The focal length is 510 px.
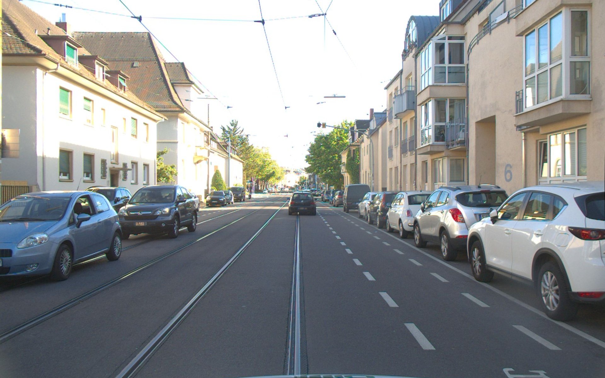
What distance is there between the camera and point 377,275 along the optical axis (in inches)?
371

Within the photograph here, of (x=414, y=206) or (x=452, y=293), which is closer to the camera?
(x=452, y=293)

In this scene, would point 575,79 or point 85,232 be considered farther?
point 575,79

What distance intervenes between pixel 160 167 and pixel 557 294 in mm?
41176

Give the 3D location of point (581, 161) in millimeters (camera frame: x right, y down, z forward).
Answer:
(7010, -586, 13015)

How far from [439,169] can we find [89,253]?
19.8 m

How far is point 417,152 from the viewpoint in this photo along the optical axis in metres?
26.9

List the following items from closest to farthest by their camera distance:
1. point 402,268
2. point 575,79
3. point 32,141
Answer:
point 402,268 → point 575,79 → point 32,141

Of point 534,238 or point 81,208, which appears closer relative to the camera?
point 534,238

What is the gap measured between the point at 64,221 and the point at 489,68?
15.9 metres

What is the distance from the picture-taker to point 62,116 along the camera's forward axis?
24216 mm

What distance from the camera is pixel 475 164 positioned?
20.8 metres

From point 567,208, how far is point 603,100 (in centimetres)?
682

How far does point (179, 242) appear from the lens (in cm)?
1470

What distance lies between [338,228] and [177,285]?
1255 centimetres

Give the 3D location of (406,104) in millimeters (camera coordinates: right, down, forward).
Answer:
(5944, -4632, 30475)

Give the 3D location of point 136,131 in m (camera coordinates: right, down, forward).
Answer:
(-11.99, -3.61, 35.63)

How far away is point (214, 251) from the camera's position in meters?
12.6

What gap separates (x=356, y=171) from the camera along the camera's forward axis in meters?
64.4

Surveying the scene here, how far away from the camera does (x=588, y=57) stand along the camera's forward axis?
12.3m

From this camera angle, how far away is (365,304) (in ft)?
22.6

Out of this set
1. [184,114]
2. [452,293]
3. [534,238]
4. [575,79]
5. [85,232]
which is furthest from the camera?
[184,114]

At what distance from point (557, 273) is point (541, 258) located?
0.36 metres
